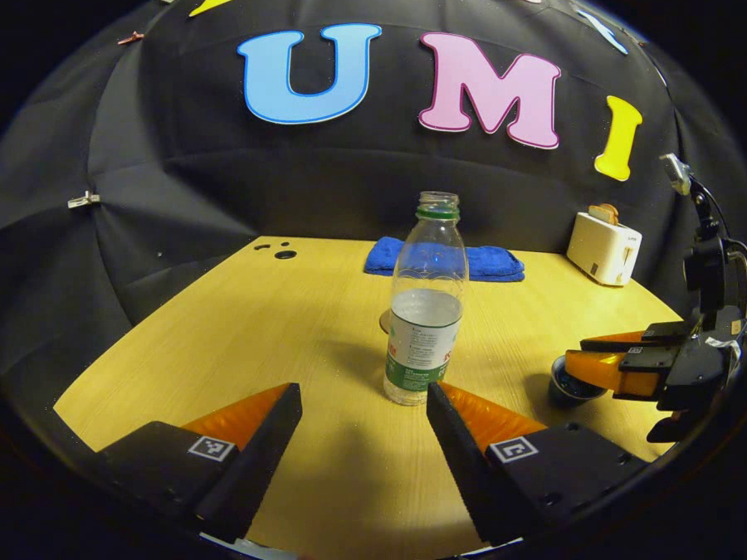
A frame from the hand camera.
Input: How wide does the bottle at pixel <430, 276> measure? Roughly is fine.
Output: 5 centimeters
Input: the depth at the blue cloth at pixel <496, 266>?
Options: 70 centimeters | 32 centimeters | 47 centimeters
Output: 47 centimeters
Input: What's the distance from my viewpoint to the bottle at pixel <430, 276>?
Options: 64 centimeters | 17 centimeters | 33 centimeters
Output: 17 centimeters
